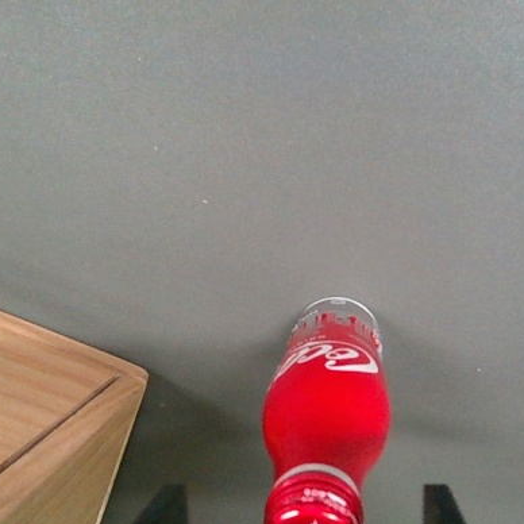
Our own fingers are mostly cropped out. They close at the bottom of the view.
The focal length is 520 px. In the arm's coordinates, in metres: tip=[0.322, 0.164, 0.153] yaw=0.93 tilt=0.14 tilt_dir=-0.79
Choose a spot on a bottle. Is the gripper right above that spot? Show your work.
Bottle: pixel (326, 422)
Going straight down, the gripper lands at: (297, 503)
Offset right in the picture ≈ 0.008 m
Offset up in the picture ≈ 0.012 m
Picture right, in the arm's axes = (cos(yaw), sin(yaw)) = (cos(0.93), sin(0.93)) = (0.598, 0.802)
Picture up, in the arm's axes = (-sin(yaw), cos(yaw)) = (-0.802, 0.598)
Move = offset right * picture right + offset up * picture up = 0.008 * (0.598, 0.802) + 0.012 * (-0.802, 0.598) = (-0.005, 0.014) m
Target = tip + move = (0.322, 0.164) + (-0.005, 0.014) = (0.317, 0.178) m
Length of the move = sqrt((-0.005)^2 + 0.014^2) = 0.015 m
Lined up (within 0.02 m)? 0.015 < 0.02, so yes
